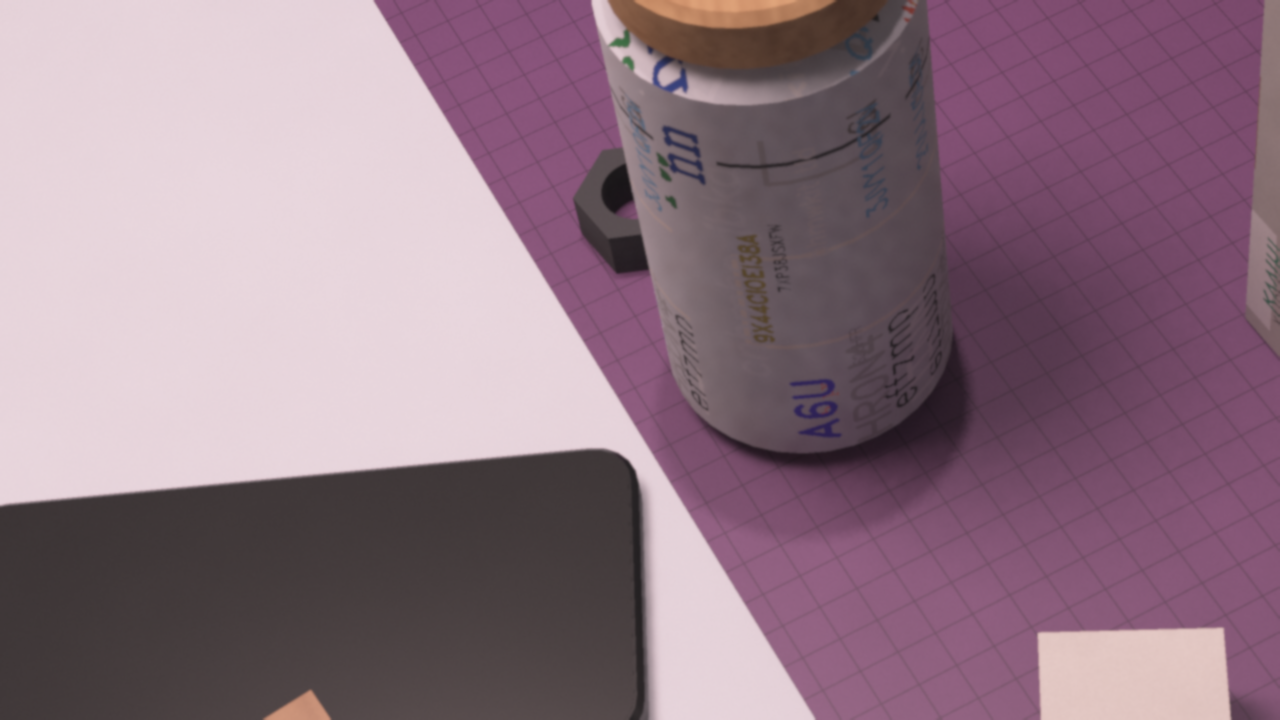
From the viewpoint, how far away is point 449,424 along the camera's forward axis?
2.097ft

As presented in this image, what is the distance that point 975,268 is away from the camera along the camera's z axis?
643 mm

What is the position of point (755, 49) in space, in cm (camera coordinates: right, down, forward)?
(2.0, -5.5, 51.3)

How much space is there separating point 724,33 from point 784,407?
0.11 metres

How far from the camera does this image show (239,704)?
1.954 ft

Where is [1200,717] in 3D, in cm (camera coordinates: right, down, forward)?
(10.5, 6.7, 54.5)

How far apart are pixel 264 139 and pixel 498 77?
2.28 inches

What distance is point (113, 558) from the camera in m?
0.62

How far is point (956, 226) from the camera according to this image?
0.65 meters

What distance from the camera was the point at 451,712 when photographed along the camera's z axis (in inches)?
23.15

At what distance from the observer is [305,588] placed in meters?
0.61

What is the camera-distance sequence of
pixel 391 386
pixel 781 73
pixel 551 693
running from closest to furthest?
pixel 781 73
pixel 551 693
pixel 391 386

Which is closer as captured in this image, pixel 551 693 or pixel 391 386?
pixel 551 693

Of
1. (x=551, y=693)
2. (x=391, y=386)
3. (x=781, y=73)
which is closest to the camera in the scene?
(x=781, y=73)

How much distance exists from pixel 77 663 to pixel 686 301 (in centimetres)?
14.9

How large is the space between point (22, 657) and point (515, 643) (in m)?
0.10

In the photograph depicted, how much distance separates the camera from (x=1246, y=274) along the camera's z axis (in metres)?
0.63

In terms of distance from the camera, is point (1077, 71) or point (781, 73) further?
point (1077, 71)

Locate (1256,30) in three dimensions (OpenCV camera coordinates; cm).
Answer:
(14.3, -7.6, 67.2)

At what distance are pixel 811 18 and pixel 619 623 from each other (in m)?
0.15

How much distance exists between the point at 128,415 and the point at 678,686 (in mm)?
147

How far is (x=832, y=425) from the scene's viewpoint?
606 mm
